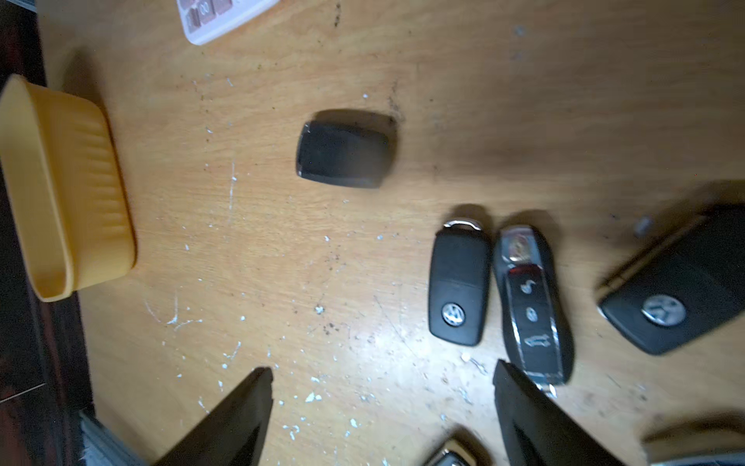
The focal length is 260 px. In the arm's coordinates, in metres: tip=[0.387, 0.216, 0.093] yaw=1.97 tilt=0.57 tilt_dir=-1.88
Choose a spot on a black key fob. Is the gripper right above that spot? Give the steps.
Black key fob: pixel (461, 251)
Going straight down, the gripper lands at: (429, 310)
Gap right in the image: about 0.017 m
Gap up in the image: about 0.036 m
Image right, in the arm's axes = (cos(yaw), sin(yaw)) = (cos(1.97), sin(1.97)) = (-0.389, 0.921)
Image up, in the arm's axes = (-sin(yaw), cos(yaw)) = (-0.921, -0.389)
Move = gap right * image right + gap up * image up = 0.017 * (-0.389, 0.921) + 0.036 * (-0.921, -0.389) = (-0.040, 0.002) m
Goal = tip + move = (0.387, 0.216) + (-0.040, 0.002) = (0.347, 0.218) m
Distance to move = sqrt((-0.040)^2 + 0.002^2) = 0.040 m
Lined up (within 0.02 m)? 0.040 >= 0.02, so no
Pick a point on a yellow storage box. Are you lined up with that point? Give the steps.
Yellow storage box: pixel (84, 254)
Going straight down, the gripper lands at: (429, 310)
Gap right in the image: about -0.396 m
Gap up in the image: about 0.002 m
Image right, in the arm's axes = (cos(yaw), sin(yaw)) = (cos(1.97), sin(1.97)) = (-0.389, 0.921)
Image up, in the arm's axes = (-sin(yaw), cos(yaw)) = (-0.921, -0.389)
Move = gap right * image right + gap up * image up = -0.396 * (-0.389, 0.921) + 0.002 * (-0.921, -0.389) = (0.152, -0.365) m
Goal = tip + move = (0.387, 0.216) + (0.152, -0.365) = (0.539, -0.149) m
Distance to move = sqrt(0.152^2 + (-0.365)^2) = 0.395 m
Lined up (within 0.02 m)? 0.395 >= 0.02, so no
